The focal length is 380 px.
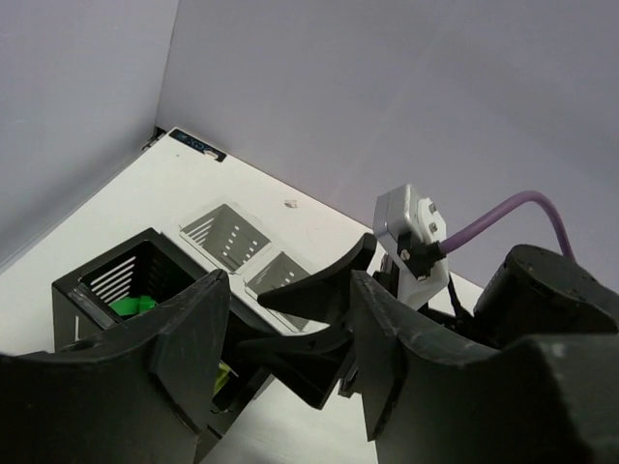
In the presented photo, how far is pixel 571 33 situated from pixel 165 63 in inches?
24.54

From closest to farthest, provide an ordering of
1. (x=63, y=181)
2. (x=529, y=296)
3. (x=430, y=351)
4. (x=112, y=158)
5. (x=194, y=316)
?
1. (x=430, y=351)
2. (x=194, y=316)
3. (x=529, y=296)
4. (x=63, y=181)
5. (x=112, y=158)

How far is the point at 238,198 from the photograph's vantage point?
2.219 ft

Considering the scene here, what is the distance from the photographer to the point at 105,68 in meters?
0.50

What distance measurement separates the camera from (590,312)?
0.670 ft

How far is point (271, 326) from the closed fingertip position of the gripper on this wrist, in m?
0.24

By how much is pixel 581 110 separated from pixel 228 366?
0.62 meters

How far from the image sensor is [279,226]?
2.200 ft

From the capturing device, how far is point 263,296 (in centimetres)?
33.7

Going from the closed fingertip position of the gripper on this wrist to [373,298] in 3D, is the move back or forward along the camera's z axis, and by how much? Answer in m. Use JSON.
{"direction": "back", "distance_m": 0.040}

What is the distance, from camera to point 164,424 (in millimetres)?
78

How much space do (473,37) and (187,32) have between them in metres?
0.45

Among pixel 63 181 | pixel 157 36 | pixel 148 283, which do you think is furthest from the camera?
pixel 157 36

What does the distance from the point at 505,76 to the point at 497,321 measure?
476 millimetres

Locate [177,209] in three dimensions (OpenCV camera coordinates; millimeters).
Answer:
(-197, -42, 599)

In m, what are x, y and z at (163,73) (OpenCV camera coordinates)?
(-0.247, -0.290, 0.674)

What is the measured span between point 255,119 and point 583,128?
21.11 inches

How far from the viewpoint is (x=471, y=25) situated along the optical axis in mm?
534

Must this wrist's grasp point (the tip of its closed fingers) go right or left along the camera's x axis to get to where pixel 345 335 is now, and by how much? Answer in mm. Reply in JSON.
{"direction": "right", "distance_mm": 32}

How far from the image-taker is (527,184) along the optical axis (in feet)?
2.16

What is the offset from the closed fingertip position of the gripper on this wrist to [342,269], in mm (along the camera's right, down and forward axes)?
(36, 9, 142)

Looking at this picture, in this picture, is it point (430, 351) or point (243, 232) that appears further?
point (243, 232)

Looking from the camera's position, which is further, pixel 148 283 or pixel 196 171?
pixel 196 171

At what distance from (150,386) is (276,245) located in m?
0.38

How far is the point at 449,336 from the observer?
82 millimetres

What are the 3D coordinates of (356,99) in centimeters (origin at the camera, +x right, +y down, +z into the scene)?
(9.1, -22.9, 63.3)

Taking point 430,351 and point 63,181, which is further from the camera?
point 63,181
